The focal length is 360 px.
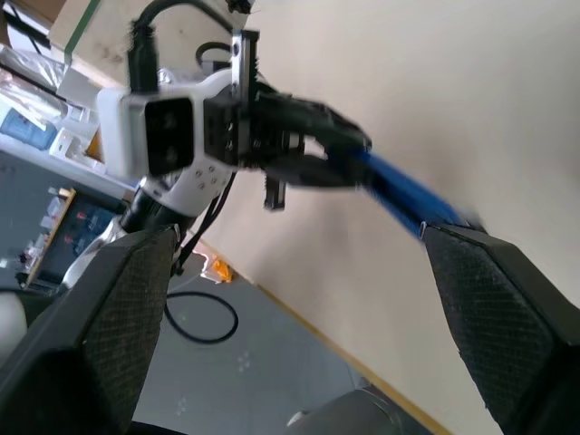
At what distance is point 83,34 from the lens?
2.557ft

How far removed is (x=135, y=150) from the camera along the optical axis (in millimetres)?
179

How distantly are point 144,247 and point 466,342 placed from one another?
7.5 cm

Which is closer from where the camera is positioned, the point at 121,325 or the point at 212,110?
the point at 121,325

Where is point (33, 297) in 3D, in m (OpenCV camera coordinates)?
(-0.221, 0.079, 0.321)

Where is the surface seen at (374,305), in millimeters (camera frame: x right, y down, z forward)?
(63, 62, 234)

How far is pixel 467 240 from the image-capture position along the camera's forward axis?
78 millimetres

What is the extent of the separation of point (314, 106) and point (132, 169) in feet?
0.32

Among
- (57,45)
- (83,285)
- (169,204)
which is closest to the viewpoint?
(83,285)

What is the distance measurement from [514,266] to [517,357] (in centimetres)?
1.6

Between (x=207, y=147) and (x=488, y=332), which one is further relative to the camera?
(x=207, y=147)

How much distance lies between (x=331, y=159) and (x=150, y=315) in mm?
129

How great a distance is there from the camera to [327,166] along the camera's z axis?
18.6 centimetres

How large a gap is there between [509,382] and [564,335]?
0.02 meters

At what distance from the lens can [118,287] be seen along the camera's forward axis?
65 millimetres

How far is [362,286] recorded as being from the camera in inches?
9.73

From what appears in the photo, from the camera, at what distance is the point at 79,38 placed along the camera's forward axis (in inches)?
30.68

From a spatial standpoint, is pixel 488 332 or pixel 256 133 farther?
pixel 256 133

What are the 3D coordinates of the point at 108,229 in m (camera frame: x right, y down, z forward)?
(-0.156, 0.017, 0.327)

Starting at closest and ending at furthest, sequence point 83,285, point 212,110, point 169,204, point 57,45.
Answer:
point 83,285 → point 212,110 → point 169,204 → point 57,45

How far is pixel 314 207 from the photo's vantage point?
0.32 metres

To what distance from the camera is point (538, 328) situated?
5.8cm

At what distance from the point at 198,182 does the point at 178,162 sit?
8.9 centimetres
